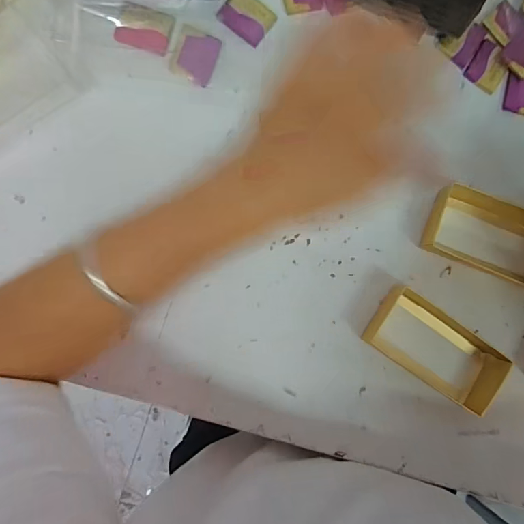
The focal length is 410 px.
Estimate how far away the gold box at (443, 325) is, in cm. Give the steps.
Edge pixels: (377, 308), (498, 391)
Real span ≈ 12.6 cm
Span in the image = √((498 - 377)² + (391 - 308)²) = 147 px
Distance = focal length · real span / span in the image = 410 · 12.6 / 147 = 35.1 cm
